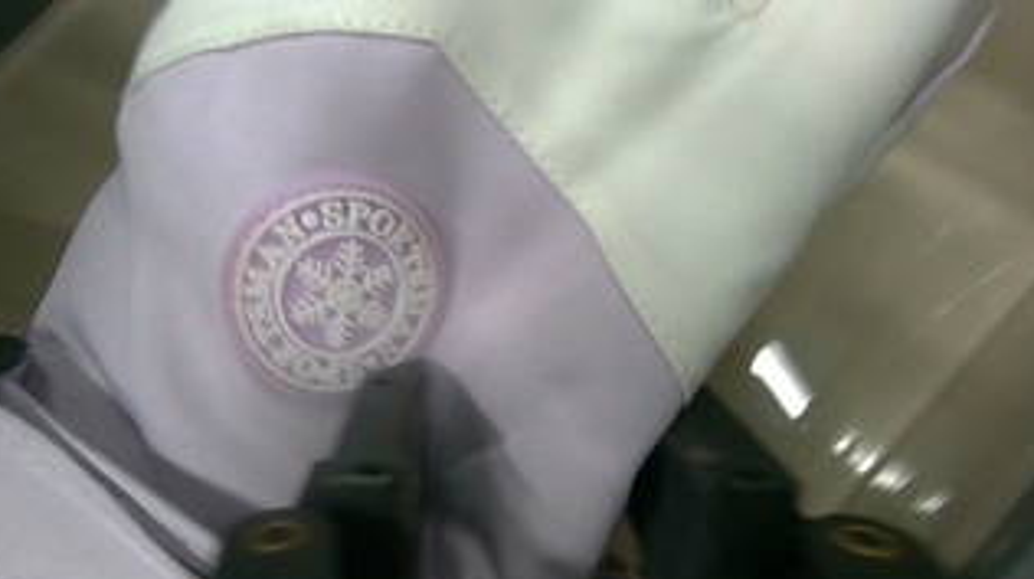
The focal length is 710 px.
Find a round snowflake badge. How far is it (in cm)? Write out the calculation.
Position in the image: (338, 292)
Edge pixels: (237, 336), (428, 234)
Size in the image = √((428 − 237)² + (336 − 234)²) = 217 px
Actual size ≈ 2.7 cm
Distance from the camera = focal length × actual size ÷ size in the image = 710 × 2.7 ÷ 217 = 8.8 cm
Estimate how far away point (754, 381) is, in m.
0.162
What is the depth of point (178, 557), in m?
0.082
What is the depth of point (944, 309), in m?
0.158
